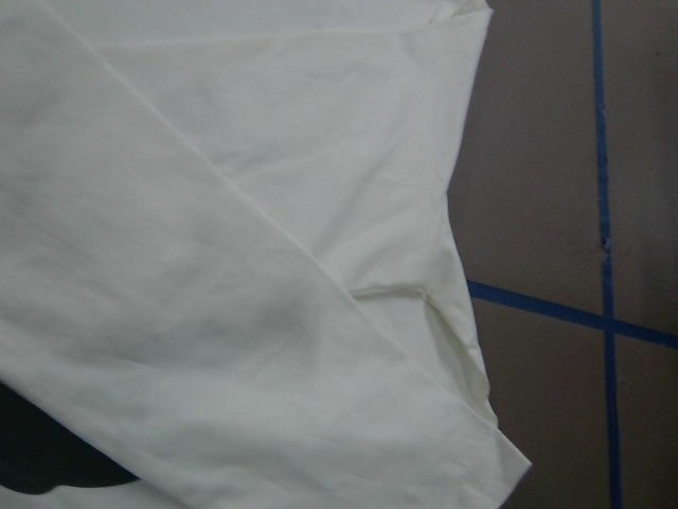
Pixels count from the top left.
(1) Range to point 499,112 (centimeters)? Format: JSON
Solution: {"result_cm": 34.9}
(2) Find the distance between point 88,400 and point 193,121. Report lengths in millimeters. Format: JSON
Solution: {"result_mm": 138}
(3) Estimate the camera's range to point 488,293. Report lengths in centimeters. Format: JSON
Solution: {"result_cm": 30.9}
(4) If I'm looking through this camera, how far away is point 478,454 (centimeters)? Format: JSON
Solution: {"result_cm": 26.2}
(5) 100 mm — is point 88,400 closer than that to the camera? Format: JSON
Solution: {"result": false}
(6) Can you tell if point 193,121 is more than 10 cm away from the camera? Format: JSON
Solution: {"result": true}
